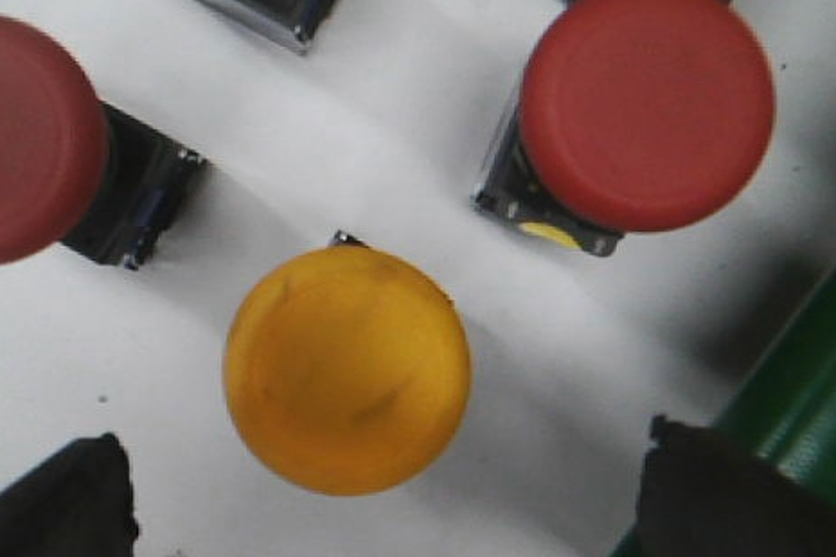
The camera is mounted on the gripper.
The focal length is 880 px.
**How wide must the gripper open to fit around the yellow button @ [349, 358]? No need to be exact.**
~0.04 m

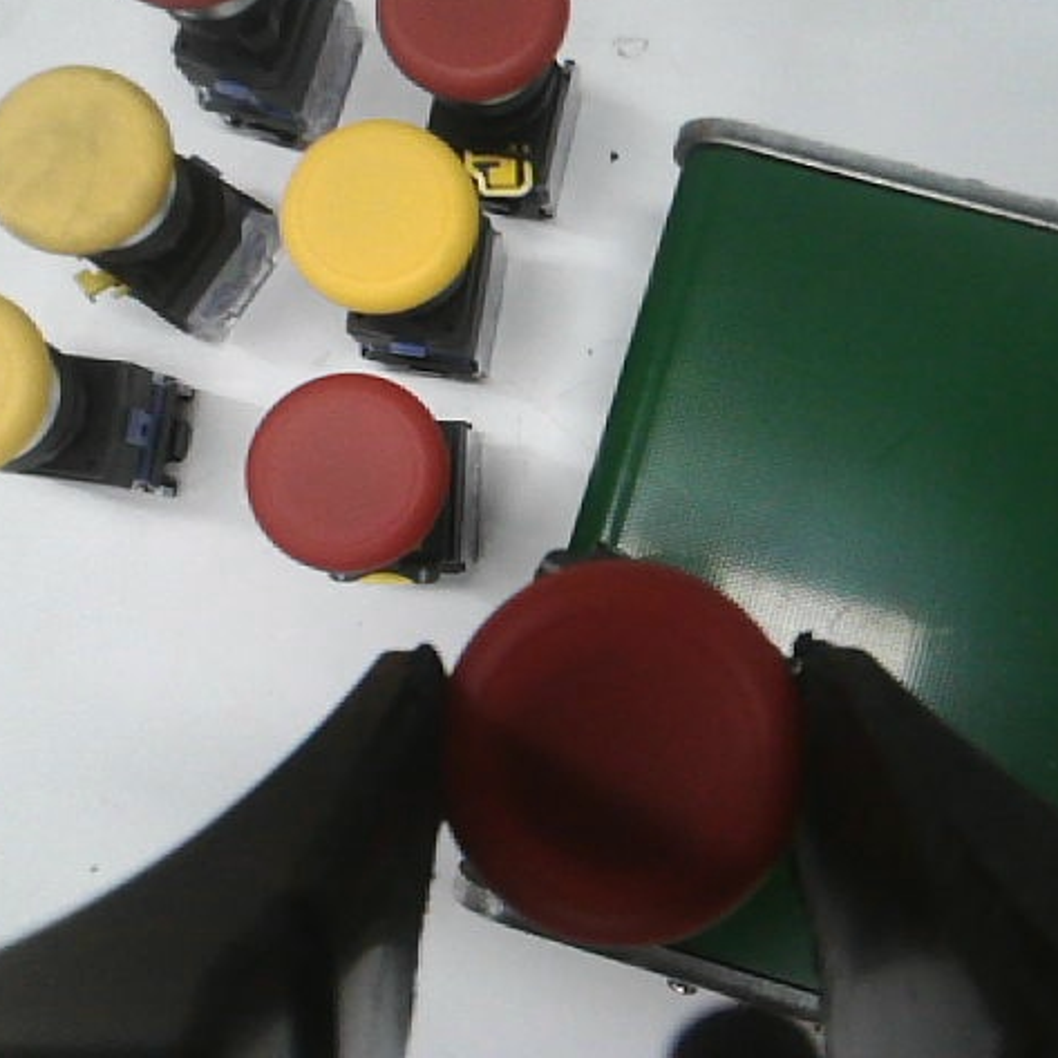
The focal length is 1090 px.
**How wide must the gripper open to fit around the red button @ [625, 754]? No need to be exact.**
~0.04 m

